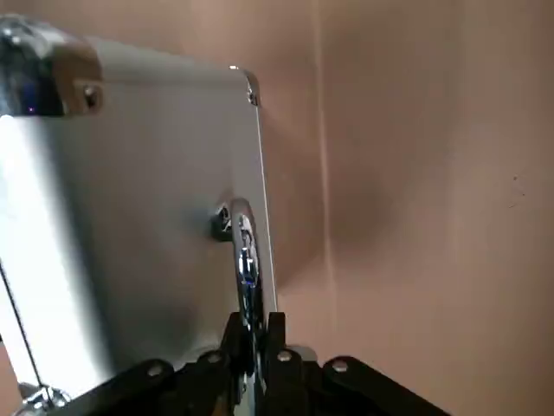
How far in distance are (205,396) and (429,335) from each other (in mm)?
367

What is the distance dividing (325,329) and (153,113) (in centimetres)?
33.5

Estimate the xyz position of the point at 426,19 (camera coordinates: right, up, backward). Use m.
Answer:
(0.129, 0.165, -0.289)

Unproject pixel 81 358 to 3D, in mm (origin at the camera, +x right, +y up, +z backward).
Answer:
(-72, -55, -122)

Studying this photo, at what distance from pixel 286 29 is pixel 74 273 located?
0.29m

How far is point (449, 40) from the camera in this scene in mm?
291

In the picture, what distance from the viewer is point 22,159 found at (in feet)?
0.34

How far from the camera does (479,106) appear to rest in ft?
0.99

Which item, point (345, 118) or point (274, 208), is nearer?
point (345, 118)

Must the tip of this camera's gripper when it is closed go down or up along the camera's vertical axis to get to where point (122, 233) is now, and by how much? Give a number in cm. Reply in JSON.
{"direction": "up", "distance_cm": 4.5}

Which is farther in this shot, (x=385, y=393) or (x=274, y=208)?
(x=274, y=208)

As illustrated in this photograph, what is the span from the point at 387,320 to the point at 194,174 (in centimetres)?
30.2

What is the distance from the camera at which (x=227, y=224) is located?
0.666ft

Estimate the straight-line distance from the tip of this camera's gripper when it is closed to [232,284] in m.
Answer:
0.06

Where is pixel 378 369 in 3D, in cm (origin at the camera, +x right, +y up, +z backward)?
(12.4, -19.7, -40.9)

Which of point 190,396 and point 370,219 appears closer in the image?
point 190,396

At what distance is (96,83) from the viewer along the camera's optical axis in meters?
0.12

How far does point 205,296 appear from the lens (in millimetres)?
180

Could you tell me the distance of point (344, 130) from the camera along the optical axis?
1.085 feet

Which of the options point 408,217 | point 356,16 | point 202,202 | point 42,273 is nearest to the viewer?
point 42,273

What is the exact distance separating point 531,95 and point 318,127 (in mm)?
188

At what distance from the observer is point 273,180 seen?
0.36 m

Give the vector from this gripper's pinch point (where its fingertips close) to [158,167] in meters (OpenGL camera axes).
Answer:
(-0.048, 0.074, -0.002)

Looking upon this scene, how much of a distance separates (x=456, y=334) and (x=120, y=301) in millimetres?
377

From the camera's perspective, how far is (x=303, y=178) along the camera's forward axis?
1.159ft

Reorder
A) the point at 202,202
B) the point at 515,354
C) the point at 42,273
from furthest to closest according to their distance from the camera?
the point at 515,354
the point at 202,202
the point at 42,273

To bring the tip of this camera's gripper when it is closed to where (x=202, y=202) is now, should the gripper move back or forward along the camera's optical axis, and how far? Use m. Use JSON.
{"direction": "forward", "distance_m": 0.035}
